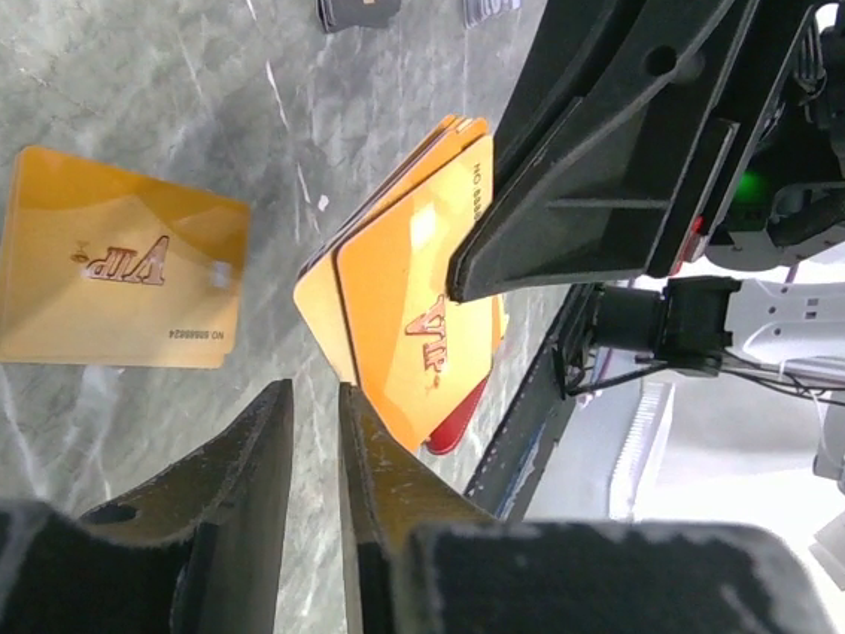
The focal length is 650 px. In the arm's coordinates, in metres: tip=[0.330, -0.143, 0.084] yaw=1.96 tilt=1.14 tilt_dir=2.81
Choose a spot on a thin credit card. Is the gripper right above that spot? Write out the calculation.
Thin credit card: at (121, 266)
Where the gripper would land: (114, 357)
Gap right in the picture ≈ 0.002 m
Gap up in the picture ≈ 0.027 m
Picture right, in the arm's axes = (cos(yaw), sin(yaw)) = (cos(1.96), sin(1.96)) = (-0.379, 0.925)
Picture up, in the arm's axes = (-sin(yaw), cos(yaw)) = (-0.925, -0.379)
Move = gap right × picture right + gap up × picture up = 0.002 × (-0.379, 0.925) + 0.027 × (-0.925, -0.379) = (-0.026, -0.008) m
New position = tip + move = (0.330, -0.143) + (-0.026, -0.008) = (0.304, -0.151) m
Length of the move = √((-0.026)² + (-0.008)²) = 0.027 m
Lined up (within 0.02 m)? 0.027 ≥ 0.02, so no
